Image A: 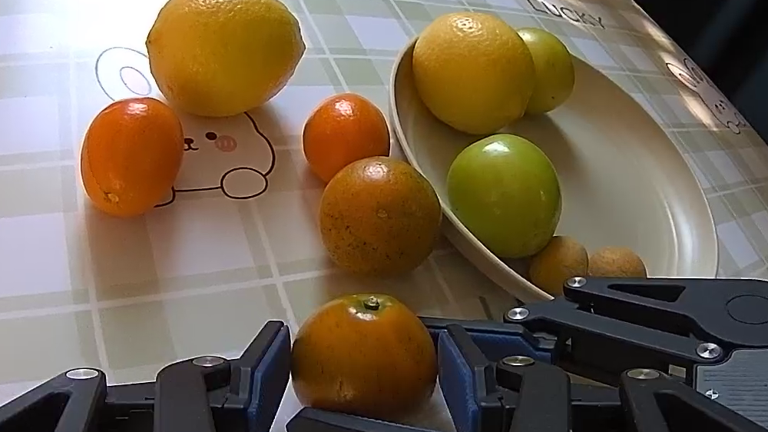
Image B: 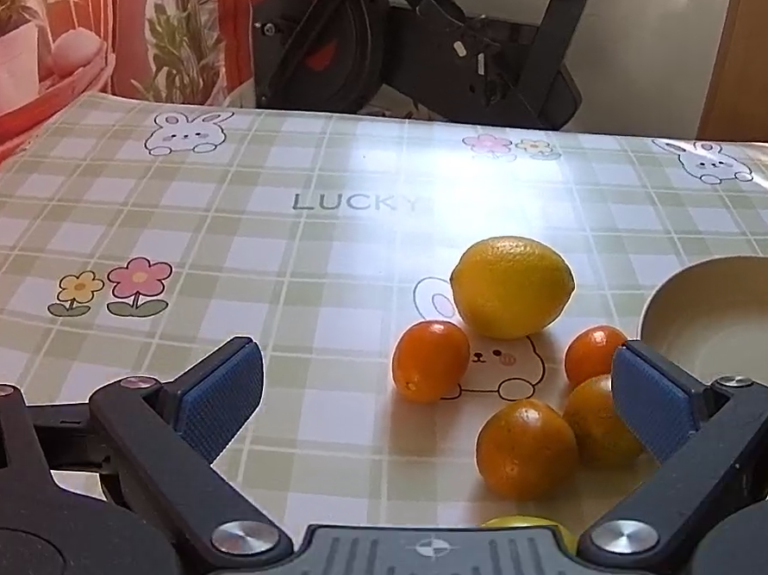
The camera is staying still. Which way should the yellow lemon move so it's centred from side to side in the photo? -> Left
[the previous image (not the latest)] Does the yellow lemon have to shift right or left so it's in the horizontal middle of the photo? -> Right
